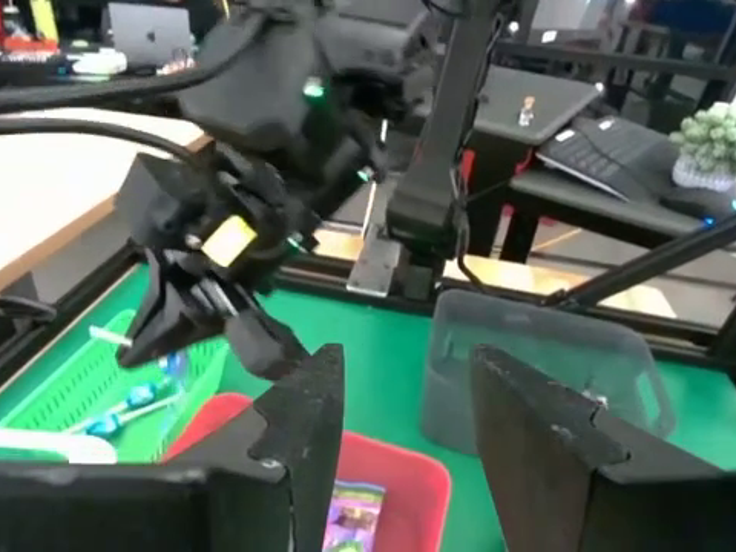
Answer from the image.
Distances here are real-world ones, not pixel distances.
### Report the point-to-point distance between the spot at pixel (279, 350) and the spot at pixel (374, 270).
That's roughly 0.386 m.

### What's the camera's distance to the green bin seen at (100, 390)?
Depth: 0.422 m.

### What distance separates the green bin seen at (100, 390) from the red bin seen at (379, 477)?
About 0.255 m, straight-line.

### I'd like the distance from the camera to the spot at pixel (331, 312).
About 0.582 m from the camera.

